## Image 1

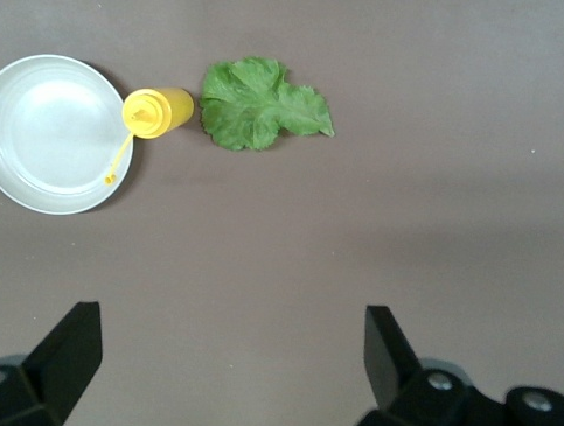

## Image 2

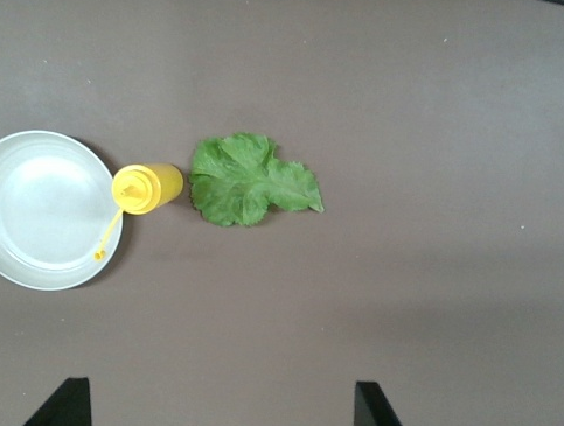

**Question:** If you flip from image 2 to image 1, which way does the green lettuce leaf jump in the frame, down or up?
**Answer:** up

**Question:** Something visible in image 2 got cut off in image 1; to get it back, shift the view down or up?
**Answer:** up

